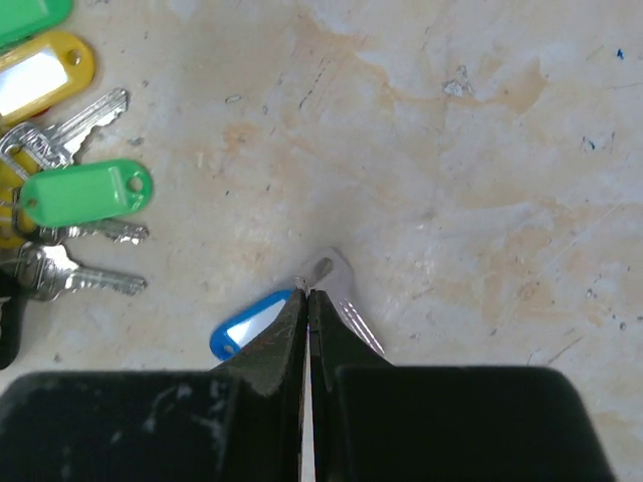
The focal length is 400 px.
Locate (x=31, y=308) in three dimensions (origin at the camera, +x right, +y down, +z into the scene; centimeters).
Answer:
(-12.5, 2.8, 16.8)

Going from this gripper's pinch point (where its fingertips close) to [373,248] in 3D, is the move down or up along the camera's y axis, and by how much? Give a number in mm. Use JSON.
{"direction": "up", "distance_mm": 18}

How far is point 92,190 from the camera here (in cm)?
15.4

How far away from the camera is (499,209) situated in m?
0.158

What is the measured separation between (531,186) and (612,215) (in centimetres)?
3.6

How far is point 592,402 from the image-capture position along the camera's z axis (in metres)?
0.170

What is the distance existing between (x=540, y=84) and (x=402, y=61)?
0.178 feet

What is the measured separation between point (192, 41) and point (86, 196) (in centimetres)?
7.3

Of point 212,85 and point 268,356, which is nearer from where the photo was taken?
point 268,356

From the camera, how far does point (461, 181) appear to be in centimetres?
15.7

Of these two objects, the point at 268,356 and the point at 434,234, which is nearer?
the point at 268,356

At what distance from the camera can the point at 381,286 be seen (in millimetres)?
164

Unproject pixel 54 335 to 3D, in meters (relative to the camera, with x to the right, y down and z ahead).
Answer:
(-0.116, 0.040, 0.170)

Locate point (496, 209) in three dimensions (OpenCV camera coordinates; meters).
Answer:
(0.071, -0.014, 0.158)

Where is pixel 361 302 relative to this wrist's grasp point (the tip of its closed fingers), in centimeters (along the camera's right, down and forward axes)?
(2.0, 0.4, 1.6)

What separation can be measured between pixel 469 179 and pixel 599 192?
53 mm

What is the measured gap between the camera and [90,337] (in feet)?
0.558

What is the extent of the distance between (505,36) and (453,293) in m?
0.102

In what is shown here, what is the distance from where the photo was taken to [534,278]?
6.40 inches

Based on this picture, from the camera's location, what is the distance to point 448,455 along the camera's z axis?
0.030m

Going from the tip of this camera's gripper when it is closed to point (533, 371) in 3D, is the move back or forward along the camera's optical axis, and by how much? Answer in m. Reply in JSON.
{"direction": "back", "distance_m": 0.114}

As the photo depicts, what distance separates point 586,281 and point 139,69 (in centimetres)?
20.0

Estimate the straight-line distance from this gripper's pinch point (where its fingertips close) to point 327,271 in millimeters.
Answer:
18

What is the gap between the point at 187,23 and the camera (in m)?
0.150
